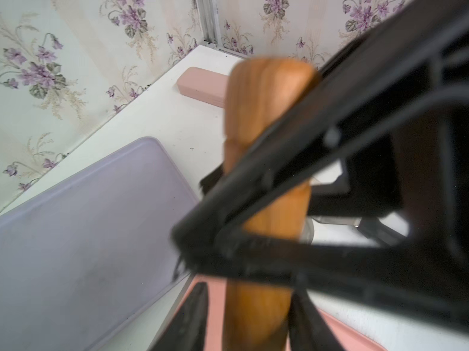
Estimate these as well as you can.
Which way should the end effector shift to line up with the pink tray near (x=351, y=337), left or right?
right
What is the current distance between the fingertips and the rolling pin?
2.0 centimeters
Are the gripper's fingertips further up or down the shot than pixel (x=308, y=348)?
up
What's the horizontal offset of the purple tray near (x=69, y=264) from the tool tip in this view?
left 27.3 centimeters
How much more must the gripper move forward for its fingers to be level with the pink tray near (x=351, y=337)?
7.6 centimeters
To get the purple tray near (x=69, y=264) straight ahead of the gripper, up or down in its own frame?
down
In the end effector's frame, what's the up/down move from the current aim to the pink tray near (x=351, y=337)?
down 19.3 centimeters
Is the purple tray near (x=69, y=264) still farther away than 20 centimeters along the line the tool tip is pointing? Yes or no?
no
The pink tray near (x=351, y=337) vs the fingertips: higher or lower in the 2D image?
lower
